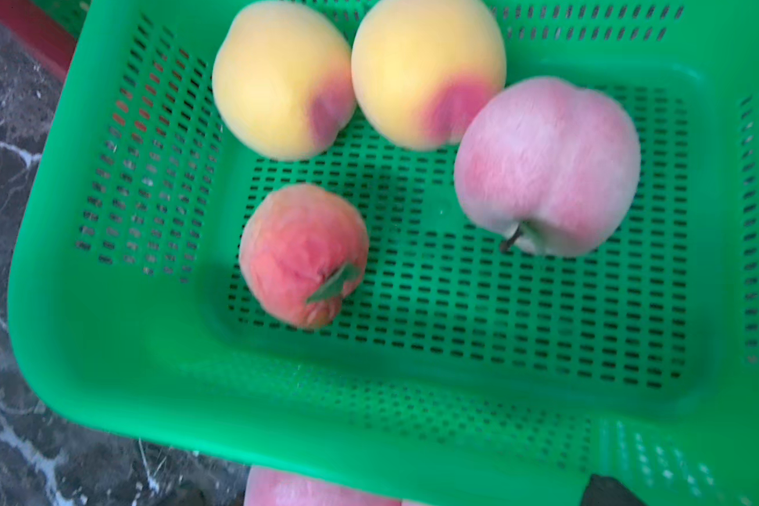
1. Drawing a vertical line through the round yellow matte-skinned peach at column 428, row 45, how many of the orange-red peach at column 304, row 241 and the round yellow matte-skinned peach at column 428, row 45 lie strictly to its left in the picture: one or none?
One.
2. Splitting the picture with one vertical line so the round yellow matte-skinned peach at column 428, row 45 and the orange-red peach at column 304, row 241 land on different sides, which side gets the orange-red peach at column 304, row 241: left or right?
Left.
